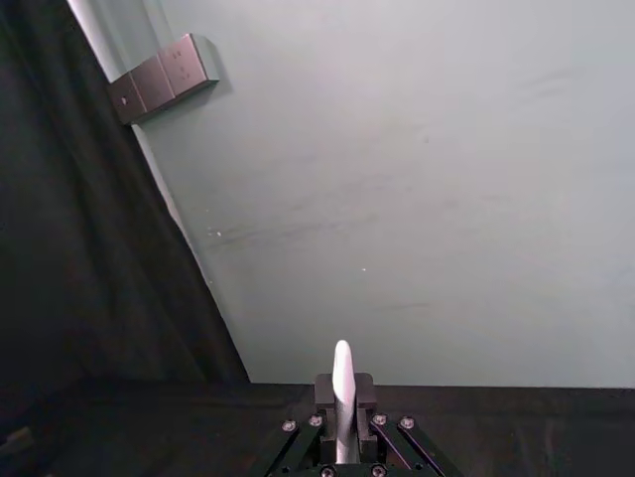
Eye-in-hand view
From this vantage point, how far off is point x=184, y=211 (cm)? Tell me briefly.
About 92.2 centimeters from the camera.
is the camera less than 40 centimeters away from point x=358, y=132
No.
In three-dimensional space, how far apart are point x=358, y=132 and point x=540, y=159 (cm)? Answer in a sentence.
I get 29.1 centimeters.
